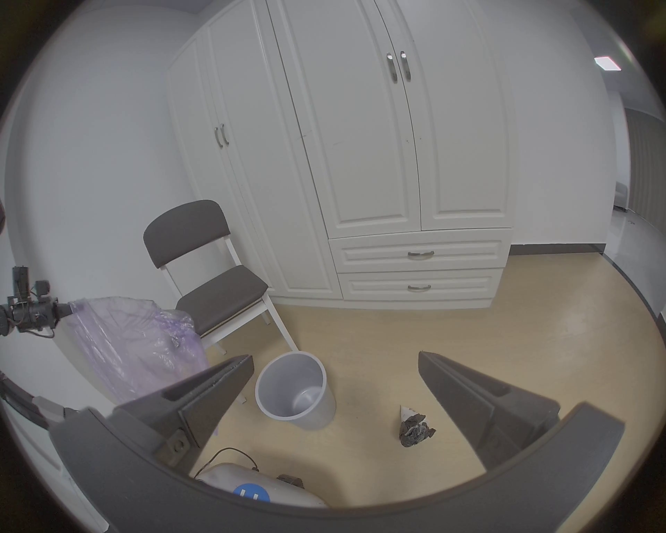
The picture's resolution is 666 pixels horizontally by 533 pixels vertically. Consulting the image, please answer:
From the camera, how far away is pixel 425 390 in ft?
1.775

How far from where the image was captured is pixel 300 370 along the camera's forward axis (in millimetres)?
593

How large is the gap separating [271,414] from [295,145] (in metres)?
0.906

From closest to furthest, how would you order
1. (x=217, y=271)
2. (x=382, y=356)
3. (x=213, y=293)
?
(x=213, y=293), (x=382, y=356), (x=217, y=271)

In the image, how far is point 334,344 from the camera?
0.839m

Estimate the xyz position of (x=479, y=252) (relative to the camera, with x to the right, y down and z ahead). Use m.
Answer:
(0.609, -0.060, 0.619)

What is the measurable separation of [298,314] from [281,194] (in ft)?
2.300

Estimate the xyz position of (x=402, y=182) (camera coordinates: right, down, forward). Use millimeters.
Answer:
(254, -308, 591)

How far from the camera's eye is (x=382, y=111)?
47.5 cm

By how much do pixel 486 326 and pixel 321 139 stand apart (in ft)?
3.569

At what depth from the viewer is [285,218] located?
0.815 m

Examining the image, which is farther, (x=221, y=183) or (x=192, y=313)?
(x=221, y=183)

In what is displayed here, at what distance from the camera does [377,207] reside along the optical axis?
0.671 metres

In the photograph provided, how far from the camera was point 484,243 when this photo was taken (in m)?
0.594

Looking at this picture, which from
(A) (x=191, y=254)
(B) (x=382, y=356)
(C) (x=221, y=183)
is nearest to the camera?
(B) (x=382, y=356)

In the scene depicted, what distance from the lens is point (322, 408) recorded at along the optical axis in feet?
1.431

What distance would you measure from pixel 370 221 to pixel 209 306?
2.270 feet

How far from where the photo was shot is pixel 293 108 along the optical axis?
0.535m

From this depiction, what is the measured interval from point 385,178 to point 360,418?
86.8 cm

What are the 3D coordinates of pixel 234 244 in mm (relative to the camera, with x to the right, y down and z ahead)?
(-605, -139, 1018)

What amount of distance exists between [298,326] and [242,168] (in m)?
0.883

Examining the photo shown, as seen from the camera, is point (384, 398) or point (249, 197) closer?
point (384, 398)
